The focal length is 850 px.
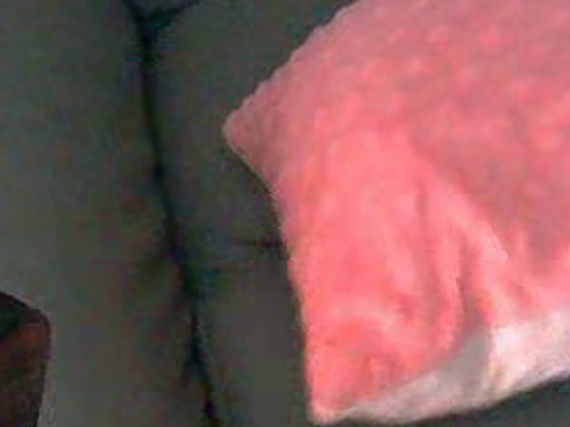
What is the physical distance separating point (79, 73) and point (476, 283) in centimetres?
27.4

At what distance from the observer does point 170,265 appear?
0.416 m

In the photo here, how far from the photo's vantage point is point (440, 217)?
0.932ft

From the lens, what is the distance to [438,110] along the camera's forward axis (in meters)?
0.307

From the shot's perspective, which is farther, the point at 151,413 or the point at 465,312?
the point at 151,413

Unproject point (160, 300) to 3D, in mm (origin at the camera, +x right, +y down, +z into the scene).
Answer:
(-57, 40, 380)

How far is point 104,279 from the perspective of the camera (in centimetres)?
35.8

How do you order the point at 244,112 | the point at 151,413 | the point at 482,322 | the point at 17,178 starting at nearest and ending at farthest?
the point at 482,322 < the point at 151,413 < the point at 17,178 < the point at 244,112

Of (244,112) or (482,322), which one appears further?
(244,112)

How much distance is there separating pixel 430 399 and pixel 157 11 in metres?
0.435

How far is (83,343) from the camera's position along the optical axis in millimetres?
324

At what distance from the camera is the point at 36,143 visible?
0.395m

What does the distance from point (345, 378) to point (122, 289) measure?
12.5cm

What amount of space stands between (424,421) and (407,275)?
0.077m

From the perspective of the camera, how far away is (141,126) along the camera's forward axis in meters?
0.490

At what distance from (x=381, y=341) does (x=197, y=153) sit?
0.256 m

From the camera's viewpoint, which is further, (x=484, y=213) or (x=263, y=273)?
(x=263, y=273)

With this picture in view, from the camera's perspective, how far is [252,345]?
39.3 centimetres

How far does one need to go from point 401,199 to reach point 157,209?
0.184 m

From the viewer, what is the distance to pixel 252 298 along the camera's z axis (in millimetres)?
419

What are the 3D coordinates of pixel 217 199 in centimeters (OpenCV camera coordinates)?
(-3.8, -0.7, 47.5)

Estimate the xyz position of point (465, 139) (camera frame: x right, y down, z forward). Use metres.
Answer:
(0.062, -0.025, 0.296)

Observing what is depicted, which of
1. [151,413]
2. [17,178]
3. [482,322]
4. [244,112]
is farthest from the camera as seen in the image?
[244,112]
